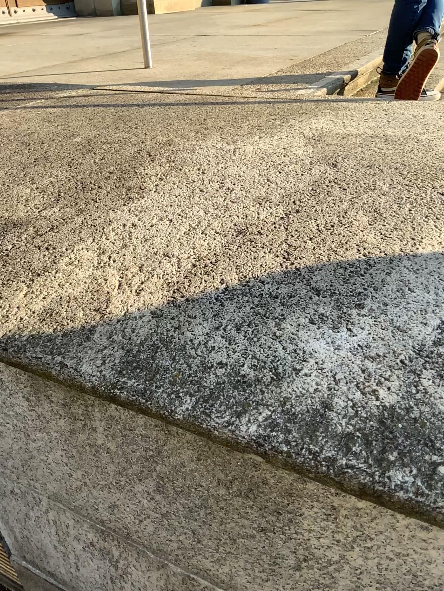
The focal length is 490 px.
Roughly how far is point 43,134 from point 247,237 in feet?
2.79

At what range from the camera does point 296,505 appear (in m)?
0.64

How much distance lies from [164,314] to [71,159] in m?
0.68

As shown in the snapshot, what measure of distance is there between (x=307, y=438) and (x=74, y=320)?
1.03 ft

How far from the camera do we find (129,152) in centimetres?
114

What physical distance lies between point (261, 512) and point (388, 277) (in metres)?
0.37

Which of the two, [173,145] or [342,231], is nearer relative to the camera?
[342,231]

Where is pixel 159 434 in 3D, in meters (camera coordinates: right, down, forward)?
(-0.09, 0.21, 0.71)

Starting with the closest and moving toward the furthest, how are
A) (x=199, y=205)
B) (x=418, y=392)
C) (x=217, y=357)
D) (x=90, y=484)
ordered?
(x=418, y=392) → (x=217, y=357) → (x=199, y=205) → (x=90, y=484)

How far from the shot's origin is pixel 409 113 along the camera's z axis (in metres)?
1.35

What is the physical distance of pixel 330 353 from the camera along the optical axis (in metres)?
0.51

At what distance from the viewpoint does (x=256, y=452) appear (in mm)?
460

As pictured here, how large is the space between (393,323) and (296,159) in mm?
569

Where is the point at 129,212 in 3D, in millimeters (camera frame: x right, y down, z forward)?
(-157, -132, 846)

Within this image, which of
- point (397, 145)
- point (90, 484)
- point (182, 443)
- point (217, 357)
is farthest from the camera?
point (397, 145)

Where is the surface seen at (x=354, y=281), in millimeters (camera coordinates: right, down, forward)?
(167, -9, 618)

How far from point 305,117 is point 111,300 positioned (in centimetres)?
96

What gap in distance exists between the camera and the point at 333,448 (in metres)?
0.42

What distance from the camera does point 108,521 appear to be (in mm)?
961

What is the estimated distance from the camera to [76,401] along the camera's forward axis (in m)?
0.78

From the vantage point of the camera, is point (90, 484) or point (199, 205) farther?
point (90, 484)

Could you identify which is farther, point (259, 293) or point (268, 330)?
point (259, 293)

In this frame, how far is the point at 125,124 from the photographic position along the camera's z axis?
1.37m
